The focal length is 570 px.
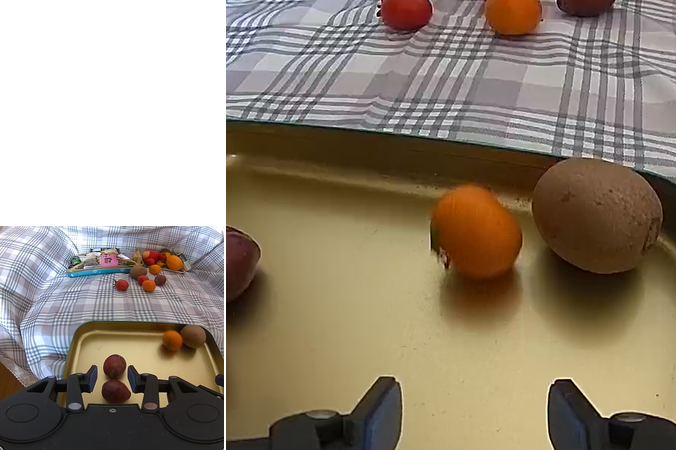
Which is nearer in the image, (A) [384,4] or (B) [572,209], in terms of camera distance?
(B) [572,209]

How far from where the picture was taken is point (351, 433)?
10.0 cm

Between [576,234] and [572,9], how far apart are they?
0.231 meters

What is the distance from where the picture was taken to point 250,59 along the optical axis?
0.403m

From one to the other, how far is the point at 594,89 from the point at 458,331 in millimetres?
175

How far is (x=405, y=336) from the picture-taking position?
0.249 m

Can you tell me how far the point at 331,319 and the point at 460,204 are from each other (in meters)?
0.081

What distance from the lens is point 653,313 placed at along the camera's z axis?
0.242 metres

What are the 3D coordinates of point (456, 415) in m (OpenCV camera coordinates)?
(0.002, 0.077, 0.222)

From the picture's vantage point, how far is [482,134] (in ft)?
0.991

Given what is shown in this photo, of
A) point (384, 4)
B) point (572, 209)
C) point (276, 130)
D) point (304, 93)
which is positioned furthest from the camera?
point (384, 4)

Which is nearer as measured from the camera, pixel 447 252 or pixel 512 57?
pixel 447 252

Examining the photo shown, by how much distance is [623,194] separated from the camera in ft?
0.776

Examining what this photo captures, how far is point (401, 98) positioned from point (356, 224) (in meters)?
0.094

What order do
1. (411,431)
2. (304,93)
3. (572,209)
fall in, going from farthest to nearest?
(304,93) > (572,209) > (411,431)

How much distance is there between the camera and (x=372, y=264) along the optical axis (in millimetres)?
278

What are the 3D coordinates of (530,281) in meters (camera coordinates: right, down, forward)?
(0.037, 0.026, 0.262)

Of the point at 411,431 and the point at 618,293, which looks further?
the point at 618,293

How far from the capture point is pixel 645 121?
310 mm

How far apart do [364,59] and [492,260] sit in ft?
0.671

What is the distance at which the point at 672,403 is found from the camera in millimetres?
212

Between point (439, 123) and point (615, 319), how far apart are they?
144mm

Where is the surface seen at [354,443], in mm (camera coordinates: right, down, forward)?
(-18, 39, 97)
